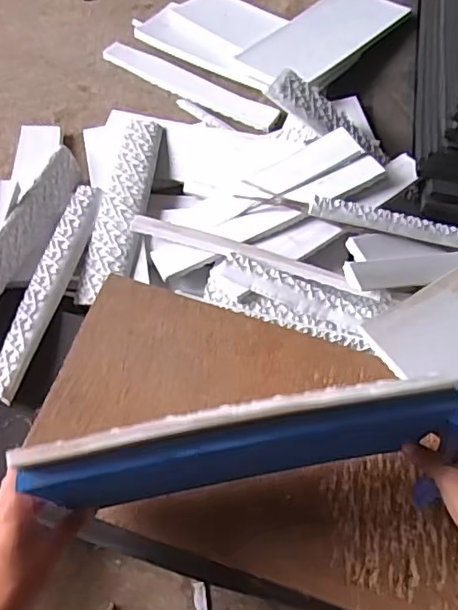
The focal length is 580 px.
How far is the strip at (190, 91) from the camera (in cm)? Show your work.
Opposite edges: (104, 49), (275, 123)
Actual span ≈ 27.0 cm
Span in pixels = sqrt((275 - 104)^2 + (123 - 49)^2) = 186 px
Depth = focal length * actual span / span in pixels = 580 * 27.0 / 186 = 84.2 cm
